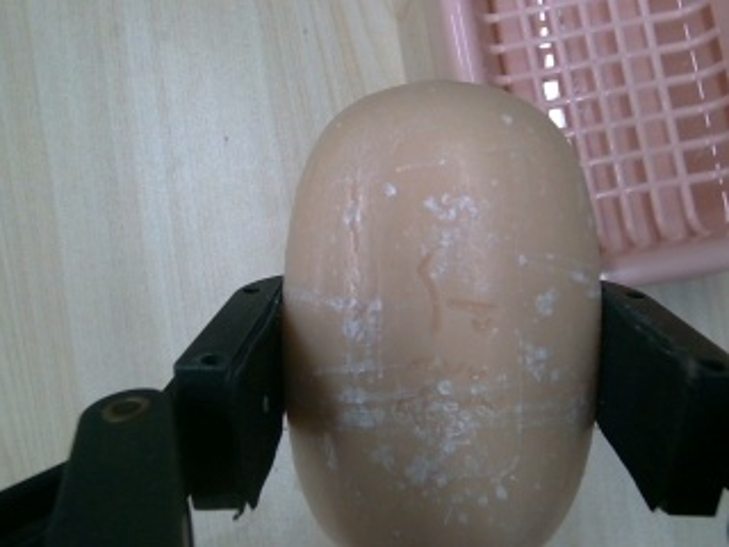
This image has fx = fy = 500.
How much further from the camera does pixel (272,142) appear to be than pixel (397,167)? Answer in centimetres. Tell me briefly. The extra depth of pixel (272,142) over pixel (397,167) is 9.6 centimeters.
Between pixel (272,142) and pixel (386,213), how far is it? Answer in centimetres. Tell me briefly. The distance from pixel (386,213) to pixel (272,142) is 10.9 centimeters.
Is pixel (386,213) or is pixel (274,169) the farther one from the camera? Tell me briefly. Out of pixel (386,213) and pixel (274,169), the one further from the camera is pixel (274,169).
Which of pixel (604,315) and pixel (146,176) is at the greater distance from the camera? Tell me briefly. For pixel (604,315) versus pixel (146,176), the deeper object is pixel (146,176).
Pixel (404,240): more than 4 centimeters from the lens or not? True or false? true
What's the 3D distance pixel (404,240) to pixel (397,167)? Answer in centimetres. Tell me briefly. Pixel (404,240) and pixel (397,167) sit about 1.1 centimeters from each other.
